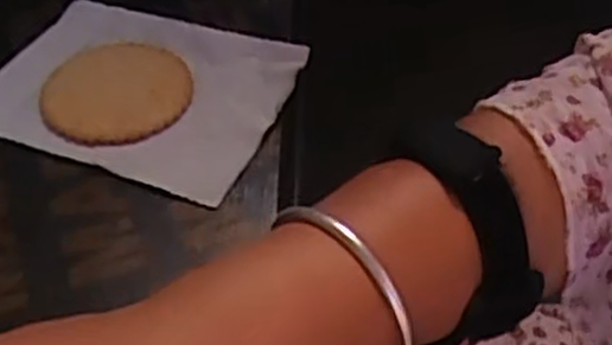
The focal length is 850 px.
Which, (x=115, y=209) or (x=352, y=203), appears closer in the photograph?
(x=352, y=203)

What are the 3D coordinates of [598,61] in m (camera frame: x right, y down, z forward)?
(0.113, -0.043, 0.315)

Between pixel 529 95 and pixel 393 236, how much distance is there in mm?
83

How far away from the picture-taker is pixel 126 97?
465 millimetres

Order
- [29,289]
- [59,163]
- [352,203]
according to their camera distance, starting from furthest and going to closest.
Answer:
[59,163]
[29,289]
[352,203]

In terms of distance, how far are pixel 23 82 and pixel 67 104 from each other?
0.113 ft

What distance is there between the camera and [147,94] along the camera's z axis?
0.465m

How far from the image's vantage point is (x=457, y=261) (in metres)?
0.279

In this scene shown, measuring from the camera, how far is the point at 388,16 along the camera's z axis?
5.936 ft

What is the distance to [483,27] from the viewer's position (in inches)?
72.39

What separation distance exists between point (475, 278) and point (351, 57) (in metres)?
1.645

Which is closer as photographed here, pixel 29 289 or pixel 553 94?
pixel 553 94

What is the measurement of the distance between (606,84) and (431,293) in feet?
0.355

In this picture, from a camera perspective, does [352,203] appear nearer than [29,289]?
Yes

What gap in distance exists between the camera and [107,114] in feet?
1.500

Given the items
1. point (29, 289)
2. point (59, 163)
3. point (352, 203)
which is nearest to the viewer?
point (352, 203)

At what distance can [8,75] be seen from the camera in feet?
1.593

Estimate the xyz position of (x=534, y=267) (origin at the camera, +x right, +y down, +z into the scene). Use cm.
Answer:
(8.3, 3.5, 30.4)

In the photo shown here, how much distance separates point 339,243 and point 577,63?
0.133 metres

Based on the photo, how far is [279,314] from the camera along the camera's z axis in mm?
250

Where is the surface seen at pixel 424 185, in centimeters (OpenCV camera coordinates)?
(4.1, 0.4, 29.1)

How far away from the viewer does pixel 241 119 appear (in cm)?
45.9

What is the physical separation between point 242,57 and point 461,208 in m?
0.243
